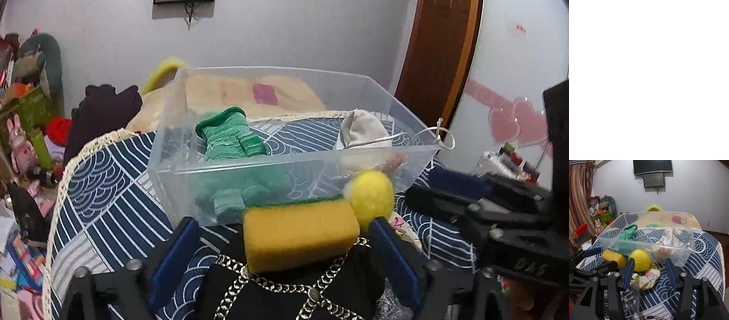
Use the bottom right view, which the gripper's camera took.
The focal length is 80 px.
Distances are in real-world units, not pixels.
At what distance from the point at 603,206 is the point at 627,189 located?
2.258ft

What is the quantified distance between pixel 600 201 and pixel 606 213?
19.99 inches

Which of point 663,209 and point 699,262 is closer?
point 699,262

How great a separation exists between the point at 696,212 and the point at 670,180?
830mm

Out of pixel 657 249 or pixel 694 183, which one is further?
pixel 694 183

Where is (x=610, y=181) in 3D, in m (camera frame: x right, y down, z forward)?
(-0.915, -1.398, 1.234)

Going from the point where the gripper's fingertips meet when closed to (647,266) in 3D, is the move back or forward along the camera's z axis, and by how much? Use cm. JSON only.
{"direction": "forward", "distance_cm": 2.1}

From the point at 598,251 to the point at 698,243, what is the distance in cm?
29.5

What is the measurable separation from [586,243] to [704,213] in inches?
85.99

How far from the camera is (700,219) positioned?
1368mm

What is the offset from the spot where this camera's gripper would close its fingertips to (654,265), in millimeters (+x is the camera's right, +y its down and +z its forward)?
(11, 23, 50)

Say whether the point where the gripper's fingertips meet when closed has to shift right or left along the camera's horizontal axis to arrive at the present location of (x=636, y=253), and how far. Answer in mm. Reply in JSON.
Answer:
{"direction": "left", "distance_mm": 27}

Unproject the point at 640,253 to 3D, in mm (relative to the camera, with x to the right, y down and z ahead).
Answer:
(-16, 27, 149)

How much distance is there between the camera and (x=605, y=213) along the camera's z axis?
4.547ft

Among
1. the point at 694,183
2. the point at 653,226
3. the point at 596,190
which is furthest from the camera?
the point at 596,190

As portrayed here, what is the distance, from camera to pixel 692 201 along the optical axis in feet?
3.941

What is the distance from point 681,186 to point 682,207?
1.493 feet

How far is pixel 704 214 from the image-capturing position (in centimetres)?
127.4

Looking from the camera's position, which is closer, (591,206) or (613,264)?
(613,264)

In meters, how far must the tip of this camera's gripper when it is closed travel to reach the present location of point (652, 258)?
0.054

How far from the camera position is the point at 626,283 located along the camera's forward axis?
0.070m

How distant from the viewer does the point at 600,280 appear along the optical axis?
0.067 metres

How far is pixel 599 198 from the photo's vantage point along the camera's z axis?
4.712 feet

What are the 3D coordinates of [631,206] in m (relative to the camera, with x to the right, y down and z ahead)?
(-0.397, -0.762, 1.565)

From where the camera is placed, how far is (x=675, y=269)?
3.44 inches

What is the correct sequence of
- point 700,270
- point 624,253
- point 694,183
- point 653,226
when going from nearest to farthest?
point 700,270 < point 624,253 < point 653,226 < point 694,183

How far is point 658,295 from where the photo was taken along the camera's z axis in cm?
13.1
